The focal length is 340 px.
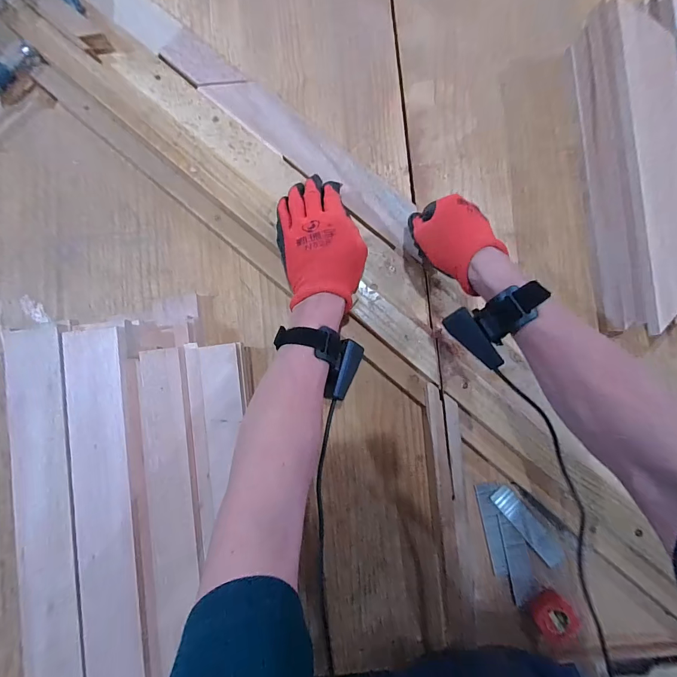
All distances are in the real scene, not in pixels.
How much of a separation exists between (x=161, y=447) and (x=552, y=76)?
707 mm

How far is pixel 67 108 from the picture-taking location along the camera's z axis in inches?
19.26

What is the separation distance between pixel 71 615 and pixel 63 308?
365mm

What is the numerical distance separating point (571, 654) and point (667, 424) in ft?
1.181

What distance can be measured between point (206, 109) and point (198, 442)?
44.0cm

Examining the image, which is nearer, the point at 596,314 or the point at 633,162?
the point at 633,162

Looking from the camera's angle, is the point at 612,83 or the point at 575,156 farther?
the point at 575,156

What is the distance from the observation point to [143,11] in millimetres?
487

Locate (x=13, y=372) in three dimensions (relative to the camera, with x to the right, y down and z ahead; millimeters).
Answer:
(-353, 37, 373)

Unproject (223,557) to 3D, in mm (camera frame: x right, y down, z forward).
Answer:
(-79, 152, 238)

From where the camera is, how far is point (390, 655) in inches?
17.20

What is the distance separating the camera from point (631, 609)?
0.436 m

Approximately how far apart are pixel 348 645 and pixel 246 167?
633 millimetres

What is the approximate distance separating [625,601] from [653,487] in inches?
12.98

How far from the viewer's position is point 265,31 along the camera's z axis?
1.642 feet

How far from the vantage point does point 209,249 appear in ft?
1.562

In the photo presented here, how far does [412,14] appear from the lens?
0.501 meters

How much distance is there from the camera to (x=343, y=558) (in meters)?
0.444

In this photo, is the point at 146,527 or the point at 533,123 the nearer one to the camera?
the point at 146,527

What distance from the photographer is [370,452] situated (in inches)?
17.81

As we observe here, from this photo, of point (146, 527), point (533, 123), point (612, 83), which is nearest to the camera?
point (146, 527)

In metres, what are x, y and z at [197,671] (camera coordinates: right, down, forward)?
(-0.084, 0.198, 0.204)

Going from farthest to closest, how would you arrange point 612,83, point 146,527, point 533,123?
point 533,123, point 612,83, point 146,527
